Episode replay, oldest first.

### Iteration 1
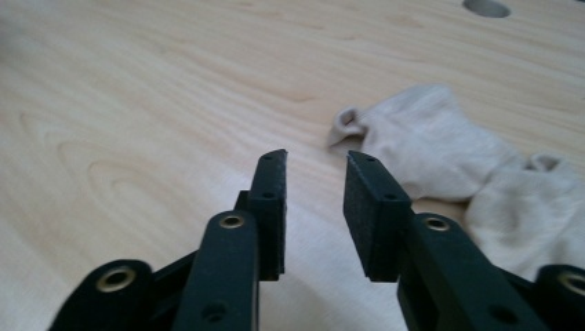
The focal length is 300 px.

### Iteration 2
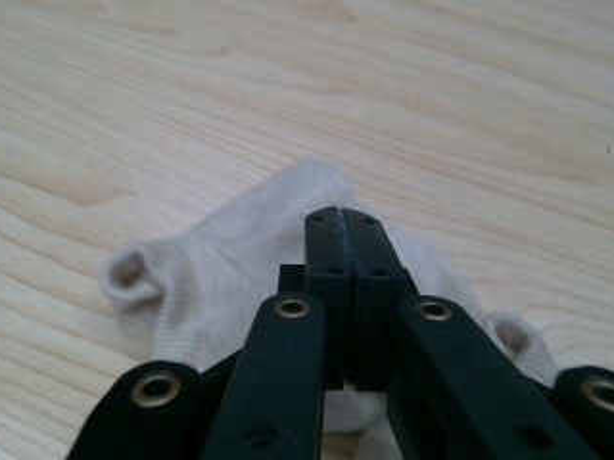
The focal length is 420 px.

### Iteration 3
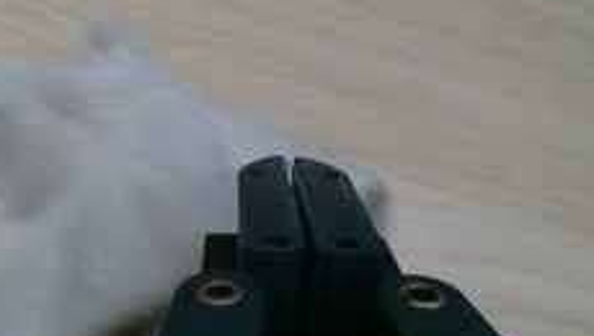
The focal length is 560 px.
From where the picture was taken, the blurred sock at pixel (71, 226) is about 14 cm away.
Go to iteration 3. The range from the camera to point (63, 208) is 14 cm.
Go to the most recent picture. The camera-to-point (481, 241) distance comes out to 17 cm.
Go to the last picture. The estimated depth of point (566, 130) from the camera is 21 cm.
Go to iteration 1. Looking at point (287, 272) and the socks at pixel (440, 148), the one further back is the socks at pixel (440, 148).
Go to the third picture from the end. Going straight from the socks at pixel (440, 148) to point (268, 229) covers 12 cm.
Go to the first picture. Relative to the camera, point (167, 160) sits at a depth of 18 cm.
